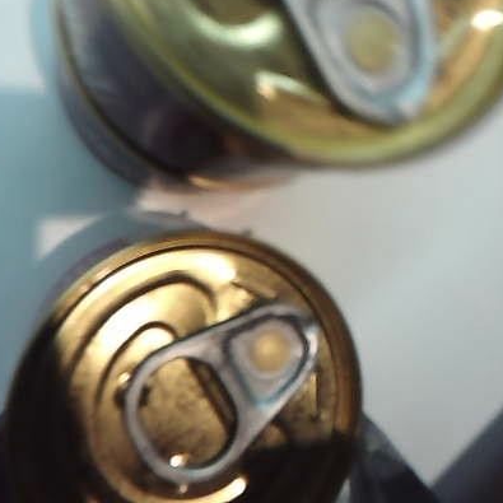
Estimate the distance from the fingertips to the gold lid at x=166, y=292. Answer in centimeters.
2.9

